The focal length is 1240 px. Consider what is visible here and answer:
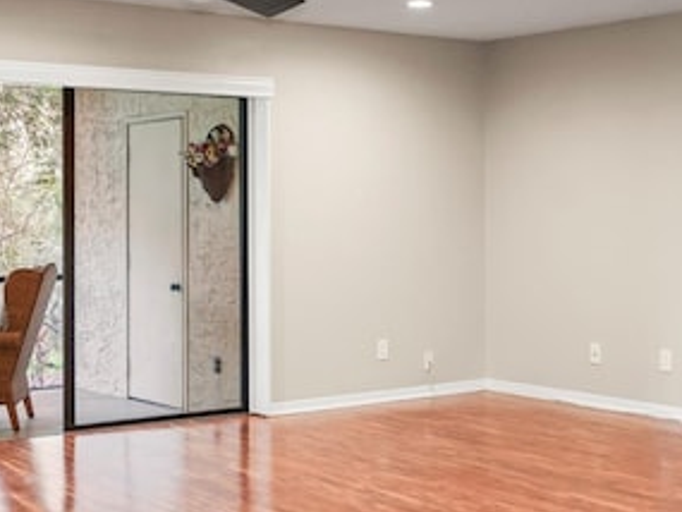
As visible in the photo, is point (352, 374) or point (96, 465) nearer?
point (96, 465)

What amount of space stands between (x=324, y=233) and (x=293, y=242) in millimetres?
248

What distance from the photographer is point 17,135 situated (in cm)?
895

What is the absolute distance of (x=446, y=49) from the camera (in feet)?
27.3

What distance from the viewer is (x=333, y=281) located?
7.73m

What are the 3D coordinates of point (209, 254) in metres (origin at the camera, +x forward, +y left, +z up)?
(7.66, 0.82, 0.01)

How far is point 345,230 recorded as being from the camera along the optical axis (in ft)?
25.6

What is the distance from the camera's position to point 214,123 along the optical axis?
767 centimetres

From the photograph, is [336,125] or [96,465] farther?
[336,125]

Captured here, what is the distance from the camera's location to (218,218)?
301 inches

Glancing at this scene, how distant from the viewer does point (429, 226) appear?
8.24 metres

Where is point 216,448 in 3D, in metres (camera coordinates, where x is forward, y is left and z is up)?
(6.34, 0.65, -1.00)

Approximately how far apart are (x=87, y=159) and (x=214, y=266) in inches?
51.5

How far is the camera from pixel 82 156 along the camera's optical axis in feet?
27.1

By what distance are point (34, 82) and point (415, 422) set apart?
2.86 m

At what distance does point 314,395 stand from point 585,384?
172cm

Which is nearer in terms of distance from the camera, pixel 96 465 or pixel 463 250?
pixel 96 465

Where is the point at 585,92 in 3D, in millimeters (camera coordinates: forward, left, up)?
(7927, -1513, 1015)

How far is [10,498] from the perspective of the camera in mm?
5160

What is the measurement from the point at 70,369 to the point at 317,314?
1.59m

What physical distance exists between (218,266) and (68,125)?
1347 mm
